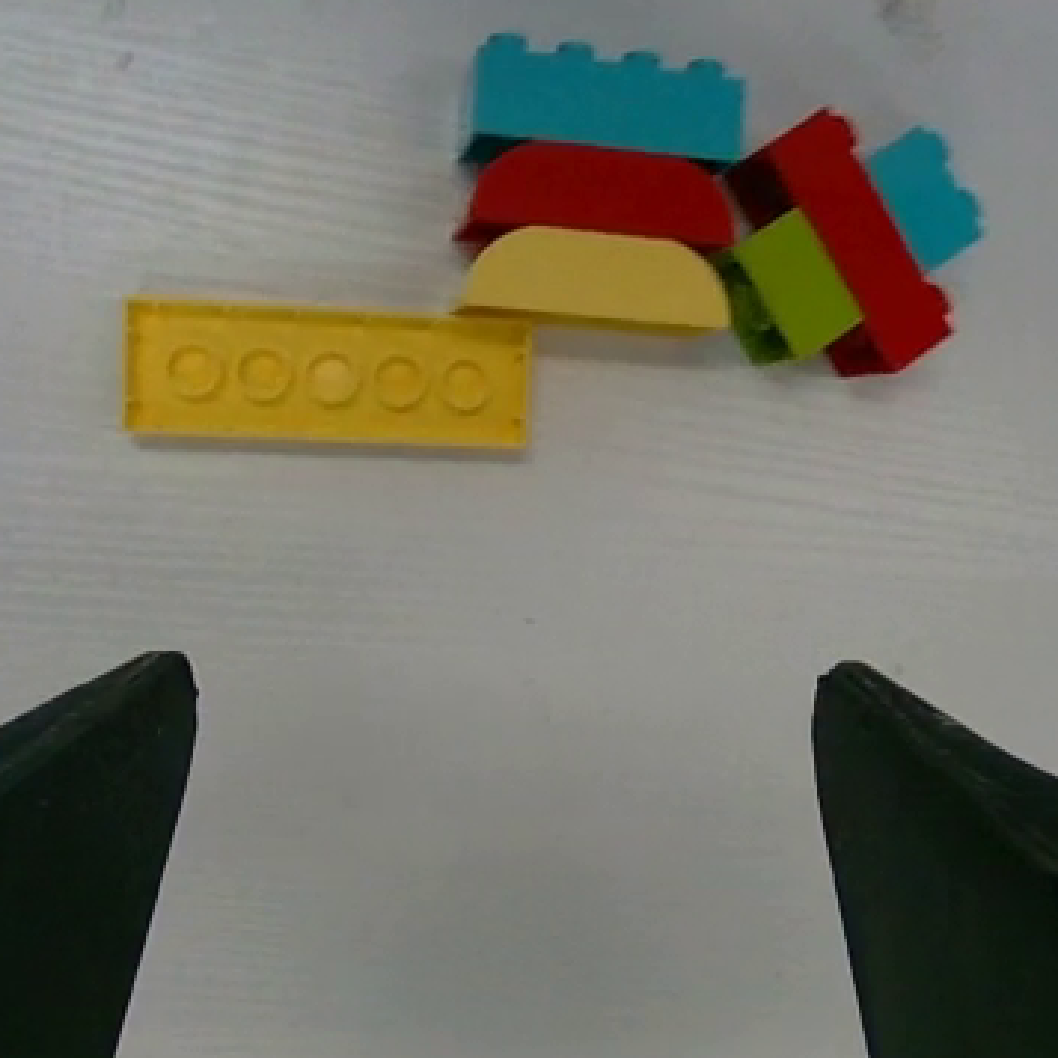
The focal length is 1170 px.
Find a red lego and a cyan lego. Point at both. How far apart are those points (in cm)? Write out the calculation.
Red lego: pixel (545, 182), depth: about 25.9 cm
Cyan lego: pixel (560, 93), depth: about 25.8 cm
Offset in the image plane: about 2.0 cm
Depth offset = 25.9 - 25.8 = 0.1 cm
Total distance = sqrt(offset in the image plane^2 + depth offset^2) = sqrt(2.0^2 + 0.1^2) = 2.0 cm
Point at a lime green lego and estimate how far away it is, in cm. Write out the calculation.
Location: (792, 307)
Opposite edges: (749, 238), (815, 351)
Span in the image = sqrt((815 - 749)^2 + (351 - 238)^2) = 131 px
Actual span: about 3.1 cm
Distance = focal length * actual span / span in the image = 1170 * 3.1 / 131 = 27.7 cm
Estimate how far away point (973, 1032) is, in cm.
9.3
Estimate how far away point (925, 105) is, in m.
0.308
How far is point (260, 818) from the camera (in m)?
0.291
